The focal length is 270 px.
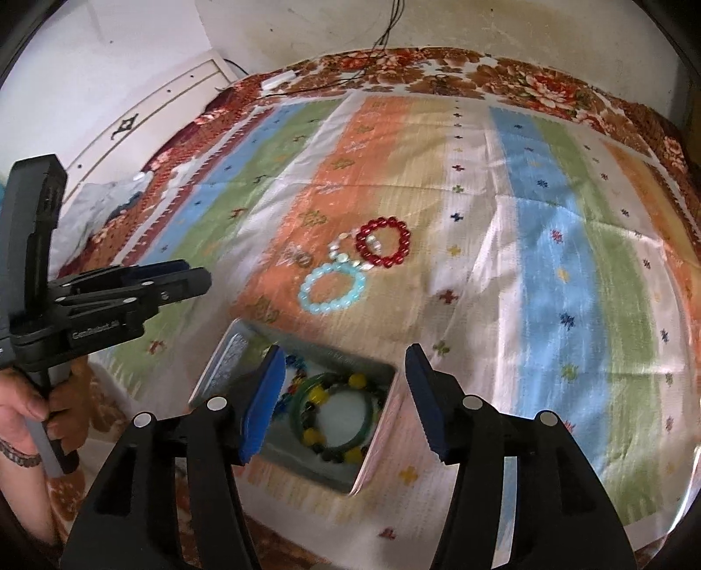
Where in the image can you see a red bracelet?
(384, 244)

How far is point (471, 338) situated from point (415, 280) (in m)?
0.085

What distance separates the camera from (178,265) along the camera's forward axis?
0.182m

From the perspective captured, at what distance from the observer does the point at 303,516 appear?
0.162 m

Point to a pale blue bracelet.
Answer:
(332,287)

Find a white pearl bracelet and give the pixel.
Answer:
(342, 257)

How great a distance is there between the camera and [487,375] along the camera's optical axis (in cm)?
20.1

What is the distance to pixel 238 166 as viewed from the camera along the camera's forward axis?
49.6cm

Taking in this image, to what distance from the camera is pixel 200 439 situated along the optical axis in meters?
0.058

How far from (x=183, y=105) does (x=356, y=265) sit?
3.708 feet

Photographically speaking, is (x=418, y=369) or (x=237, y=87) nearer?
(x=418, y=369)

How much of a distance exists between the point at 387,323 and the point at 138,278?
0.726ft

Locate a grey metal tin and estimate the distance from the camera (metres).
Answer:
(237,351), 0.213 metres

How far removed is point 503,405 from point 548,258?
18.4 centimetres

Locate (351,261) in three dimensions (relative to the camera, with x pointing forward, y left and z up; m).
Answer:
(0.302, -0.002, 0.029)

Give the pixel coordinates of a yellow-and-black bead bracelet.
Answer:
(357, 380)

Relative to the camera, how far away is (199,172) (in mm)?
536

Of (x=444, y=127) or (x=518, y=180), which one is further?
(x=444, y=127)

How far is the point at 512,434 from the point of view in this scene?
0.205 ft

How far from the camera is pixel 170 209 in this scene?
47.6cm

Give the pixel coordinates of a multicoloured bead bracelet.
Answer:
(292, 386)

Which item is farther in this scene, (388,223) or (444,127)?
(444,127)

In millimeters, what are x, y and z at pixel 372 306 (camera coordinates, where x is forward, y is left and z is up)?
(269, -23, -19)
